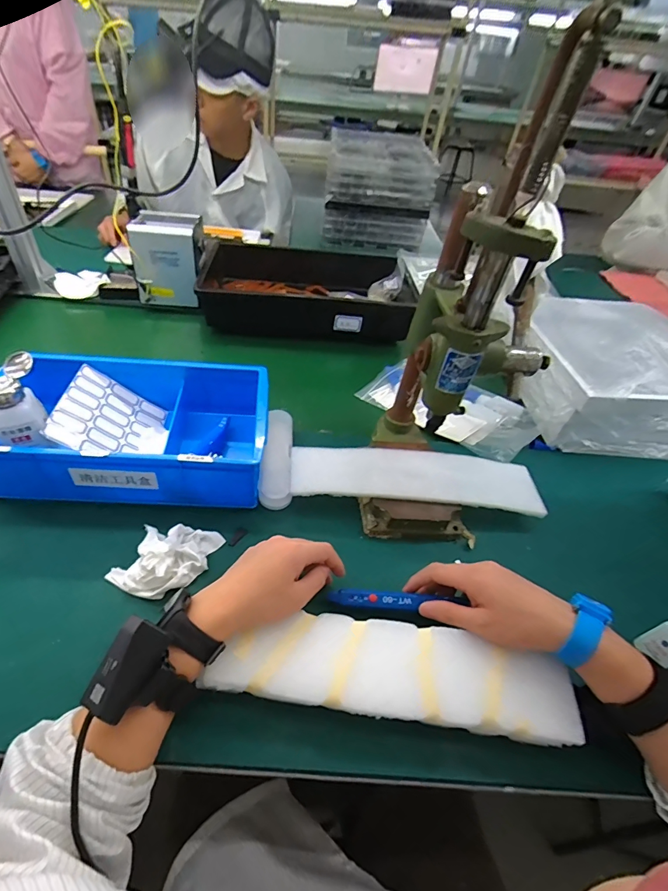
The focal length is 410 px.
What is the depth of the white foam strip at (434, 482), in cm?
55.6
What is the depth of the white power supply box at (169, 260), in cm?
84.4
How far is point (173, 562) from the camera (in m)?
0.45
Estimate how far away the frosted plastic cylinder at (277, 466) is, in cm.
59.5
